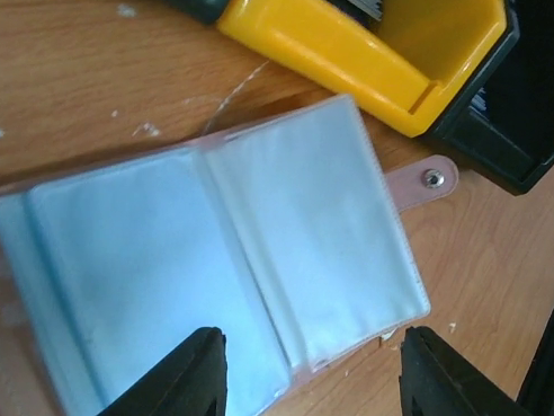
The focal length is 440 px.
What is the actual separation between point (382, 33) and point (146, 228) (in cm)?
18.2

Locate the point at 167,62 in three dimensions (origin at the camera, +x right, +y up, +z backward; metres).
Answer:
(-0.043, 0.056, -0.172)

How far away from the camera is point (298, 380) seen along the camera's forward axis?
0.565 ft

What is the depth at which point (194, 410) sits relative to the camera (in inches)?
3.09

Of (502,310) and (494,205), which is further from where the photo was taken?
(494,205)

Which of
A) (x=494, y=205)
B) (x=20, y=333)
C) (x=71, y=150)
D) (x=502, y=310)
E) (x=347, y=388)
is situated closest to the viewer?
(x=20, y=333)

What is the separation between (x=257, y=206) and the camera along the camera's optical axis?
166 millimetres

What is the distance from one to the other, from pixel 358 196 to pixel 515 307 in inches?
8.41

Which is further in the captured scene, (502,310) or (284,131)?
(502,310)

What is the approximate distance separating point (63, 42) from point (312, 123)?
90 mm

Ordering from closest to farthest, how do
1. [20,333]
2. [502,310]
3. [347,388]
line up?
[20,333] → [347,388] → [502,310]

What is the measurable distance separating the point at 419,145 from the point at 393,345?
0.410ft

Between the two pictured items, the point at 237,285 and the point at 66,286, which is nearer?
the point at 66,286

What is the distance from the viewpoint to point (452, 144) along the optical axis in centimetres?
23.3

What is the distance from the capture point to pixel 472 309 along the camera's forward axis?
0.272 meters

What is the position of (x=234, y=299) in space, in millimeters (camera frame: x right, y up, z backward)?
(-15, -32, -156)

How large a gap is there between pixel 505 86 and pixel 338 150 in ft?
0.713

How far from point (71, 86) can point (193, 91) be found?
0.045 metres

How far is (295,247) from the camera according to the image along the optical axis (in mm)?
168

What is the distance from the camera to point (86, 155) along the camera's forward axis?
0.147 metres

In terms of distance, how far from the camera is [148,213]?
0.142m

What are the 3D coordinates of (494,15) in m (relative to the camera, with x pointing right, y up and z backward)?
(0.102, 0.090, -0.195)

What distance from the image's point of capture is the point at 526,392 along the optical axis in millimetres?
300
